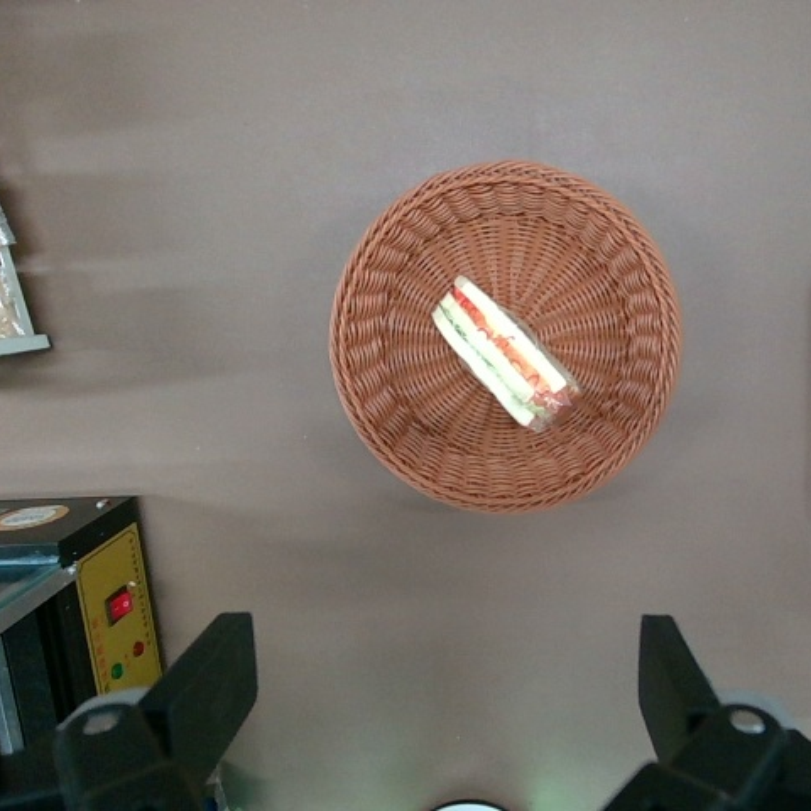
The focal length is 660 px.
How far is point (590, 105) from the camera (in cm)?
55.8
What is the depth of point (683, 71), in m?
0.55
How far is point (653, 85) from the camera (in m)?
0.55
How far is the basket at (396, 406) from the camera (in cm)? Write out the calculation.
True size ≈ 29.0 cm
Edge pixels: (330, 336), (680, 336)
Apparent size = 680 − 330 = 350 px
Depth = focal length × true size ÷ apparent size = 660 × 29.0 ÷ 350 = 54.7 cm
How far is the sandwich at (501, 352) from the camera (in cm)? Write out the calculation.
True size ≈ 5.1 cm
Edge pixels: (477, 377), (523, 331)
Apparent size = √((523 − 477)² + (377 − 331)²) = 65 px
Depth = focal length × true size ÷ apparent size = 660 × 5.1 ÷ 65 = 51.8 cm
